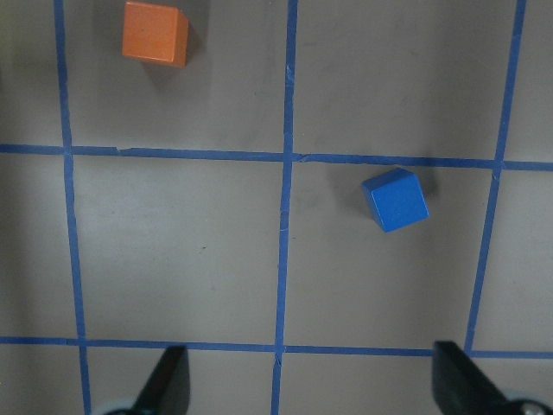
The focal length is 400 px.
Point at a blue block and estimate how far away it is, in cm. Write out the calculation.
Pixel: (394, 194)
Edge pixels: (385, 172), (406, 225)
Size in pixels = √((406 - 385)² + (225 - 172)²) = 57 px
Physical size ≈ 6.2 cm
Depth = focal length · physical size / size in pixels = 400 · 6.2 / 57 = 43.5 cm
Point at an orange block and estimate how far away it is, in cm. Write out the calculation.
Pixel: (156, 29)
Edge pixels: (124, 29), (186, 38)
Size in pixels = √((186 - 124)² + (38 - 29)²) = 63 px
Physical size ≈ 5.8 cm
Depth = focal length · physical size / size in pixels = 400 · 5.8 / 63 = 36.8 cm
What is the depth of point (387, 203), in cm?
41.0
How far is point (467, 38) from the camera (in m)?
0.42
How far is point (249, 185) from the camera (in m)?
0.46
